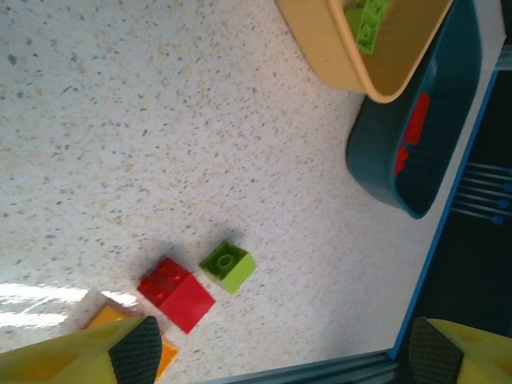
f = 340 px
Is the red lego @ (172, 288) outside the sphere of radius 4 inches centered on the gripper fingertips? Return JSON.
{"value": true}
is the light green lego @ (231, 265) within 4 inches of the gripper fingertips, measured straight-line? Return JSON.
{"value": false}
